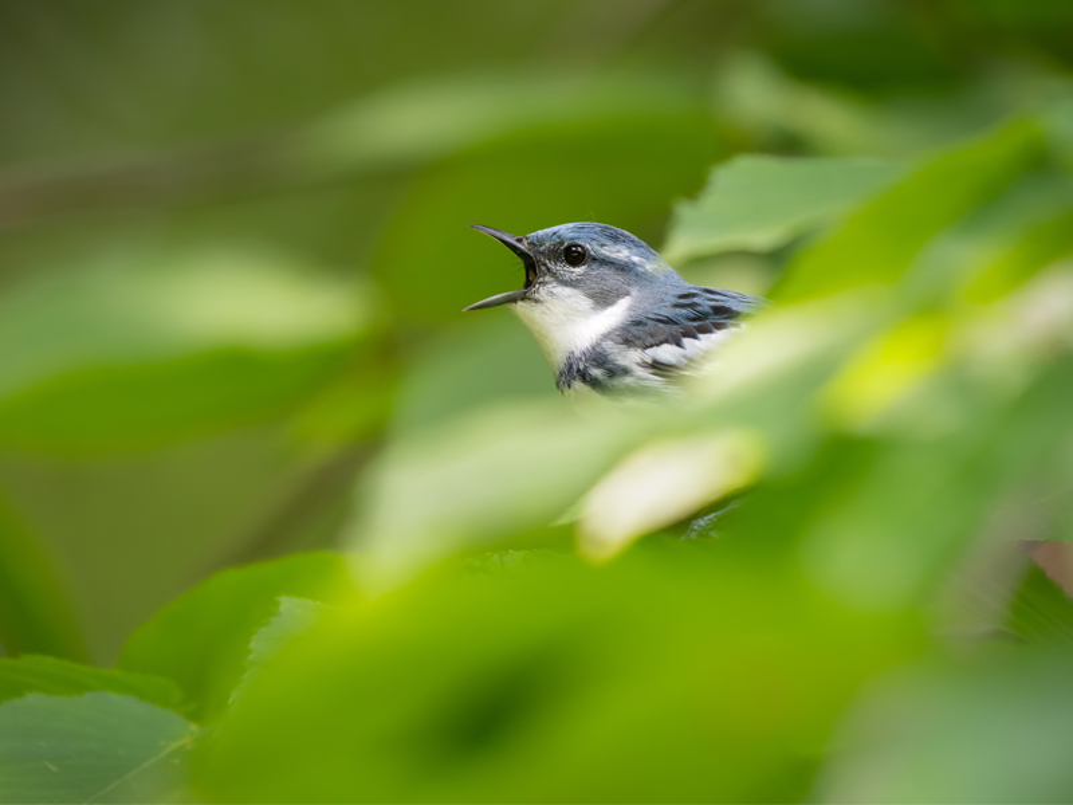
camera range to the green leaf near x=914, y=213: 8.9 inches
